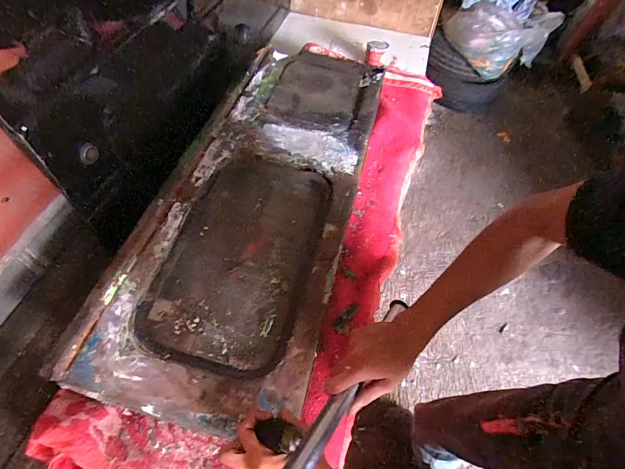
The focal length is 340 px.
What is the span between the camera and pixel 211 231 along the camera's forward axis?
694mm

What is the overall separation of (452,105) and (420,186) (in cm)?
61.7

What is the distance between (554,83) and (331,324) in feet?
7.000

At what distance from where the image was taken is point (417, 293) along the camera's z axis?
1422 mm

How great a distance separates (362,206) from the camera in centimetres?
79.8

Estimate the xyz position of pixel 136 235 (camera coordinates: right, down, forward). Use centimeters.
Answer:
(-32.2, 0.2, 62.6)

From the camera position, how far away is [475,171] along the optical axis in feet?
6.007

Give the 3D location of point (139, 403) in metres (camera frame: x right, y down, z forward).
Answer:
(-0.251, 0.245, 0.495)

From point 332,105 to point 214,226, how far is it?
17.83 inches

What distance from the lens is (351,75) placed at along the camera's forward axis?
3.185 ft

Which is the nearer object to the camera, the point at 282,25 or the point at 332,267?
the point at 332,267

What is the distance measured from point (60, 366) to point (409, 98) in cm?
103.3

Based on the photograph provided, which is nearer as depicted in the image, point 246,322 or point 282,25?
point 246,322

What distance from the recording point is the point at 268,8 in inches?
49.82

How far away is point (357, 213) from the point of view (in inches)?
30.91

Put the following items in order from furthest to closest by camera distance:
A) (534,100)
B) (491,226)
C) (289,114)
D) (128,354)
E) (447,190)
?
(534,100), (447,190), (289,114), (128,354), (491,226)

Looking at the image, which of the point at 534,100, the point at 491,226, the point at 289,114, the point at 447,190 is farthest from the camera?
the point at 534,100

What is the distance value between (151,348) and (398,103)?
887mm

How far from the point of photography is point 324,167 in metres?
0.778

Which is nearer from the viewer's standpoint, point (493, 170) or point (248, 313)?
point (248, 313)

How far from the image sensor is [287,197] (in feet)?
2.409

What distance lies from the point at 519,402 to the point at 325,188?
0.528m

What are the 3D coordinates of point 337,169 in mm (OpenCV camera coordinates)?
(58, -149, 779)
